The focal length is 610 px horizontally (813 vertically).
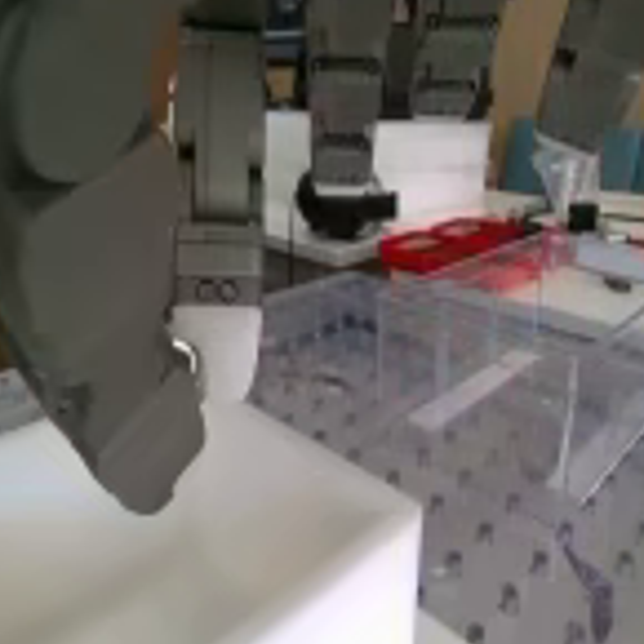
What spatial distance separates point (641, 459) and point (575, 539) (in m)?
0.08

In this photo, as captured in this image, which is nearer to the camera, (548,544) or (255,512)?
(255,512)

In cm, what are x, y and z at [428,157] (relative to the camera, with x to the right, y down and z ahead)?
(22.4, -26.0, 128.3)

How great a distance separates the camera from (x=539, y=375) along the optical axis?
0.871 feet

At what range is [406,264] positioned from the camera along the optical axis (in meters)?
0.88

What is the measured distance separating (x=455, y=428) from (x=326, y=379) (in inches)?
4.14

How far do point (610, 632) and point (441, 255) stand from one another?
2.277ft

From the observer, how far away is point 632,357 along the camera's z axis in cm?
29.0

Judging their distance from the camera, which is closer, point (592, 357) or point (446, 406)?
point (592, 357)

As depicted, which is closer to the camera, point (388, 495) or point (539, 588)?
point (388, 495)

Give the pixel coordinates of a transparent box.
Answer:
(544,357)

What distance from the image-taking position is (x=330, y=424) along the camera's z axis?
13.19 inches

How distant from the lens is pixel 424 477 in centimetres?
28.7

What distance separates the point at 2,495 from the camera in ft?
0.56

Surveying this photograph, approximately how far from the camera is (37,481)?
180 millimetres

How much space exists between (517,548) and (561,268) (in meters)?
0.21

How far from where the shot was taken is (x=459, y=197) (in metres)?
1.37

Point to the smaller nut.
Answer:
[188, 361]

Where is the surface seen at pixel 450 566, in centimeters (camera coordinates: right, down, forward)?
(5.0, 7.2, 23.7)
